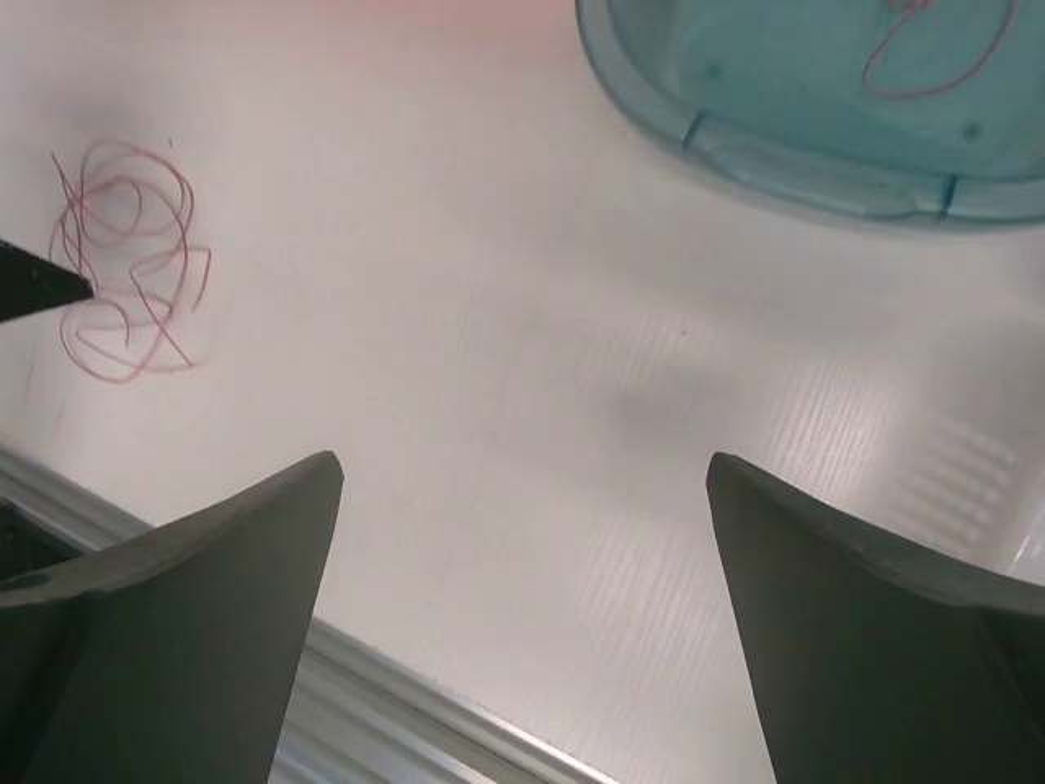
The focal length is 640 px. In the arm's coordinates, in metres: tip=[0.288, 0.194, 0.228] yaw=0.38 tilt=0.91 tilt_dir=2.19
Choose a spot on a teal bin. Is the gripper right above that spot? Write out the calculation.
Teal bin: at (884, 110)
Where the gripper would land: (637, 426)
Gap right in the picture ≈ 0.126 m
Gap up in the picture ≈ 0.161 m
Picture right, in the arm's axes = (cos(yaw), sin(yaw)) = (cos(0.38), sin(0.38)) = (0.929, 0.371)
Picture up, in the arm's axes = (-sin(yaw), cos(yaw)) = (-0.371, 0.929)
Move = gap right × picture right + gap up × picture up = 0.126 × (0.929, 0.371) + 0.161 × (-0.371, 0.929) = (0.057, 0.196) m
Target = tip + move = (0.288, 0.194) + (0.057, 0.196) = (0.345, 0.390) m
Length of the move = √(0.057² + 0.196²) = 0.204 m
Lined up (within 0.02 m)? 0.204 ≥ 0.02, so no
